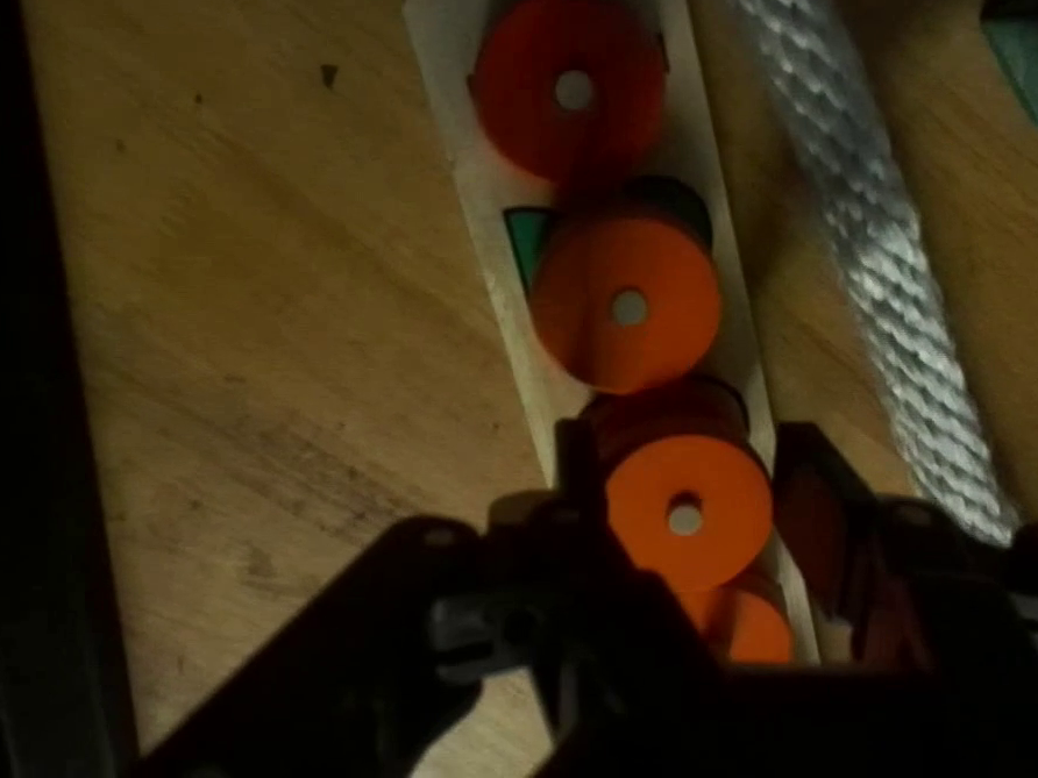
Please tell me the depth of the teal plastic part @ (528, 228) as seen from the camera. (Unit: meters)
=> roughly 0.176 m
